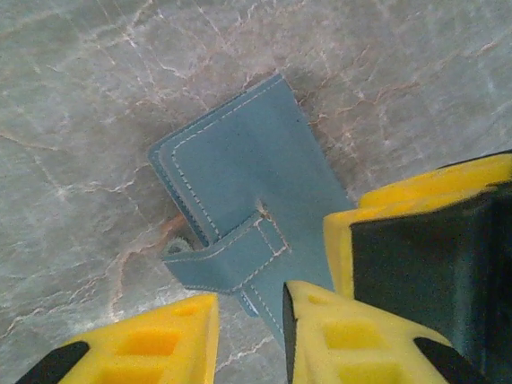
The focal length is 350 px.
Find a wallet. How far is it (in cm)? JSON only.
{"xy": [253, 184], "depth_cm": 14.1}
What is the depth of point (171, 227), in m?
0.175
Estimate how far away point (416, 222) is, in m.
0.089
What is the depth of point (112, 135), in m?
0.164
